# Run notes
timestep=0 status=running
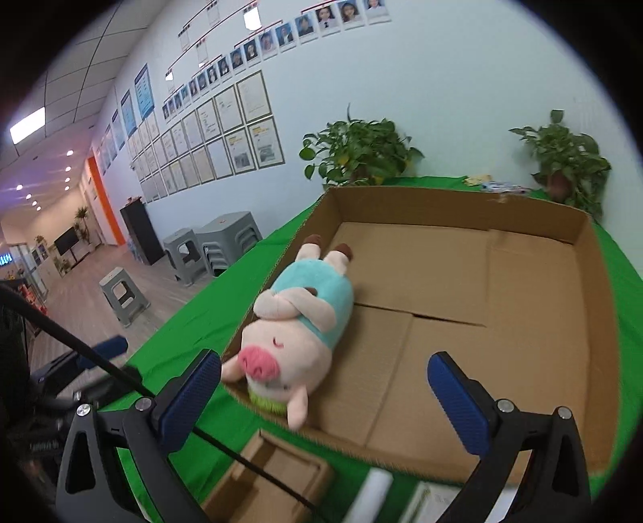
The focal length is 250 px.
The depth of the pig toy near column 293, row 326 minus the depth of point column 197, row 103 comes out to -1.16m.
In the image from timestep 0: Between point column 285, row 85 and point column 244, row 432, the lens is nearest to point column 244, row 432.
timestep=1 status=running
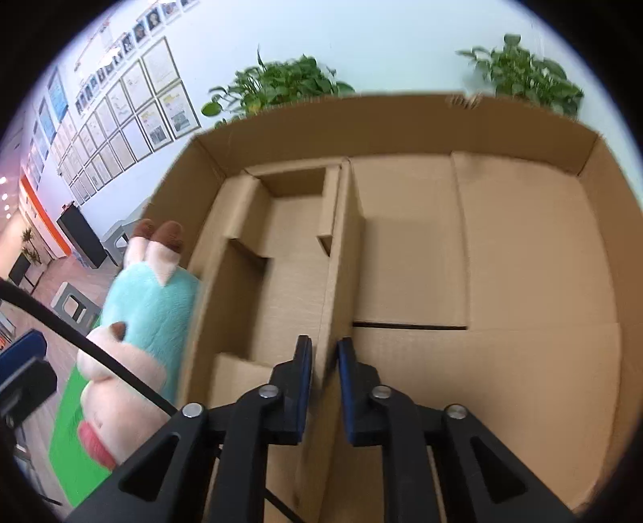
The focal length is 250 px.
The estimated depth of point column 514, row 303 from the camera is 0.16m.
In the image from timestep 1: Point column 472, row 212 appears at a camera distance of 0.20m.
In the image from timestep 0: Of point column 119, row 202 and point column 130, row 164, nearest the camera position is point column 130, row 164.
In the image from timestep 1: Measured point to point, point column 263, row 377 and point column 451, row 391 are 0.13m apart.
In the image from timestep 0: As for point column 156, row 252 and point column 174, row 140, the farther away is point column 156, row 252.
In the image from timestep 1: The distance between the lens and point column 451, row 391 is 0.15m.
